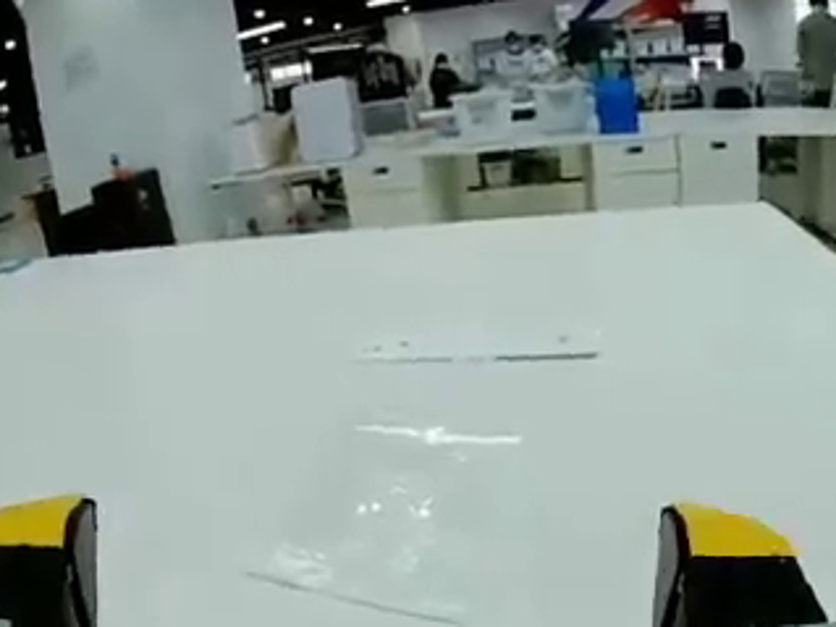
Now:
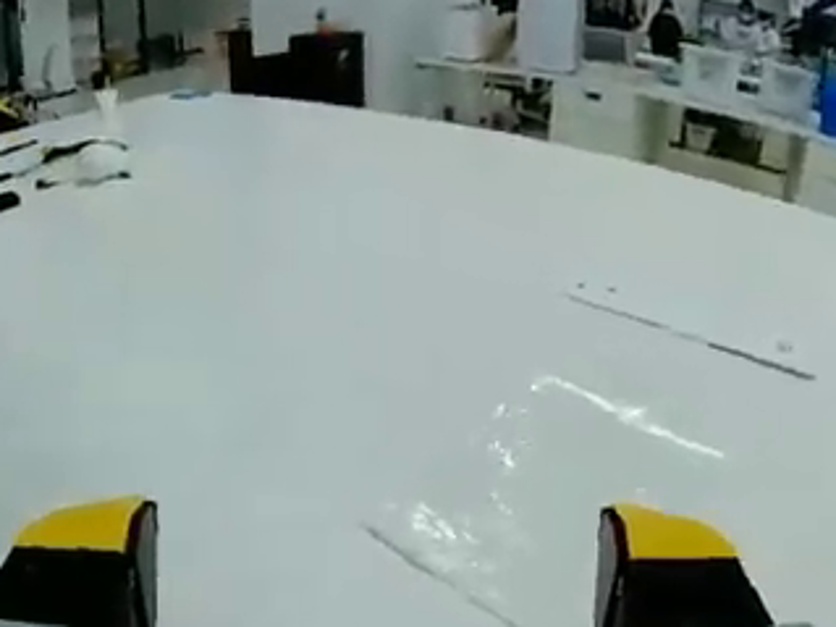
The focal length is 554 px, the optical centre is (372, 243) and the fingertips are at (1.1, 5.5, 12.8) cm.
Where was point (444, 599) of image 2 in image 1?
[321, 604]
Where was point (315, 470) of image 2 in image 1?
[199, 545]
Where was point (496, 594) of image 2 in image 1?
[359, 589]
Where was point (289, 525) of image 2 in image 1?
[192, 588]
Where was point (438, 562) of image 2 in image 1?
[308, 580]
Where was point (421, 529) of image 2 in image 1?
[289, 562]
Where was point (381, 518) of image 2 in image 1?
[257, 563]
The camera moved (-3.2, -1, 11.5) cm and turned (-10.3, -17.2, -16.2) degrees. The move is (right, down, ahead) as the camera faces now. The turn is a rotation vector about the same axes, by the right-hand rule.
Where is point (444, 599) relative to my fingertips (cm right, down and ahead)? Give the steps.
Same point in image 1: (321, 604)
Lens distortion: significant, but it mostly cancels in the depth
Without the rotation = (321, 604) rotated by (10.3, 17.2, 16.2) degrees = (407, 472)
Disparity in y = 472 − 599 = -127 px
Pixels from centre = 472 − 243 = 229 px
Depth = (focal length × move down − pixels from centre × move ahead) / disparity = (554 × (-1) − 229 × 11.5) / (-127) = (-554 − 2633.5) / (-127) = -3187.5 / (-127) = 25.1 cm
Right of the camera ≈ 3.8 cm
Down from the camera ≈ 19.1 cm
Offset = (right, down, depth) − fingertips = (3.8, 19.1, 25.1) − (1.1, 5.5, 12.8) = (2.7, 13.6, 12.3) cm
Between the fingers? no
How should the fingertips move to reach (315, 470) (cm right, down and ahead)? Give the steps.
Same point in image 1: (199, 545)
Lens distortion: too large to triangulate
Depth ≈ 33.9 cm
Right of the camera ≈ -3.7 cm
Down from the camera ≈ 14.9 cm
Offset = (right, down, depth) − fingertips = (-3.7, 14.9, 33.9) − (1.1, 5.5, 12.8) = (-4.8, 9.4, 21.1) cm
Between the fingers? no
